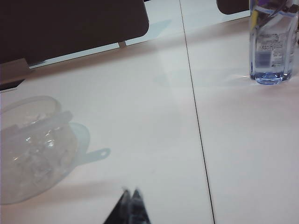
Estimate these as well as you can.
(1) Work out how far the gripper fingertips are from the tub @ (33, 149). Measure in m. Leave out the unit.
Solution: 0.240
